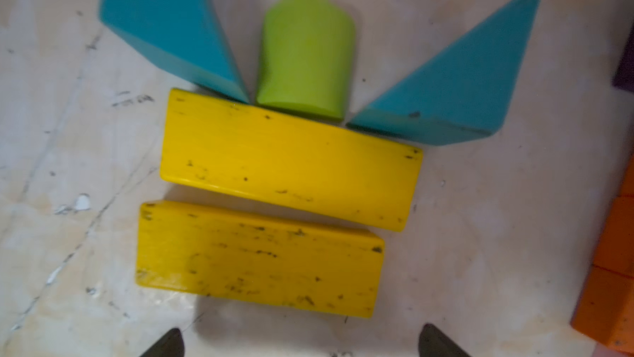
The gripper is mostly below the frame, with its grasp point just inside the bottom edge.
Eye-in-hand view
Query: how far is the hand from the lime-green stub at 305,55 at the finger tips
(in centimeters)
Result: Approximately 10.0 cm.
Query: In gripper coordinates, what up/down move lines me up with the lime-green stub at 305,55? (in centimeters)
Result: Up by 9.5 cm.
